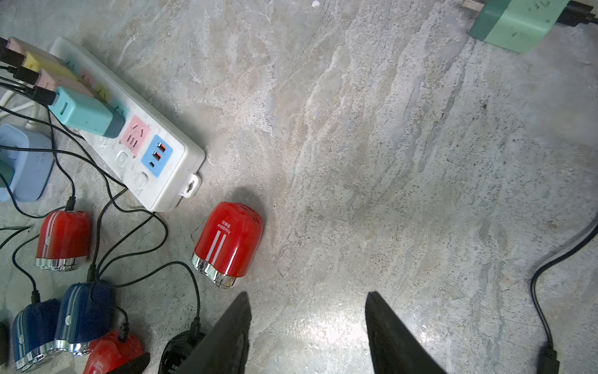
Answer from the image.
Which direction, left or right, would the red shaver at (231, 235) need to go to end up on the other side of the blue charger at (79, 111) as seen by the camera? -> left
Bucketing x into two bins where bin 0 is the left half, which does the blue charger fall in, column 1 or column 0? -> column 0
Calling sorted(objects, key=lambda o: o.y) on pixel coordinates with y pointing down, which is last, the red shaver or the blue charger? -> the red shaver
